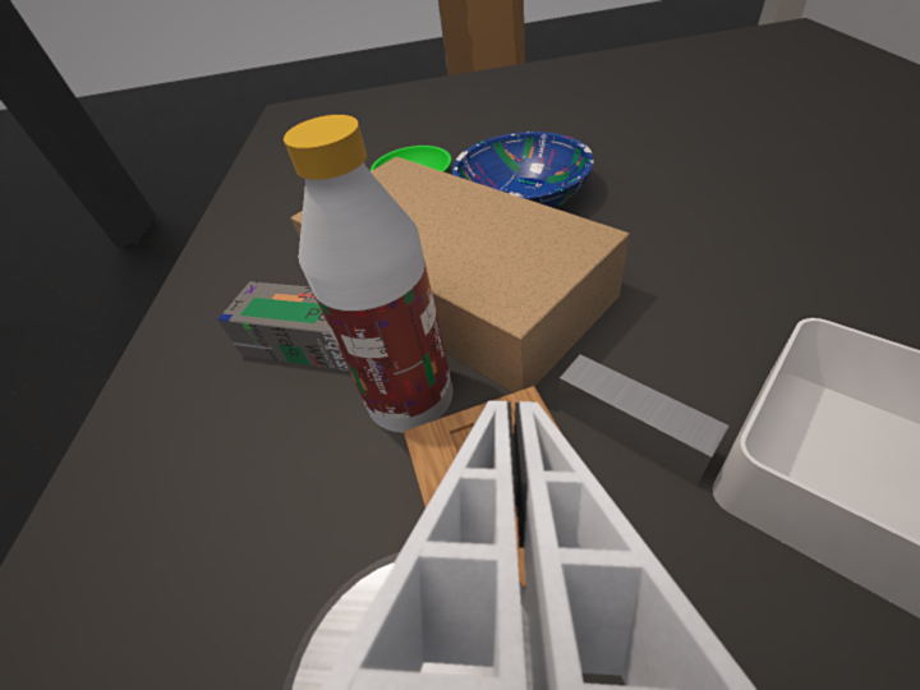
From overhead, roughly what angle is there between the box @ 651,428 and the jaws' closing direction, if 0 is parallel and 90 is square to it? around 37°
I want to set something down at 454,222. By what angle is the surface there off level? around 0°
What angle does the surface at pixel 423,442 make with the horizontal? around 0°
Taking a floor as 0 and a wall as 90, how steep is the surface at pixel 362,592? around 0°
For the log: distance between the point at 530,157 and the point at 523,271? around 24 cm
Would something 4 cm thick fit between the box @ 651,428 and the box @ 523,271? no
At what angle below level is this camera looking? around 46°
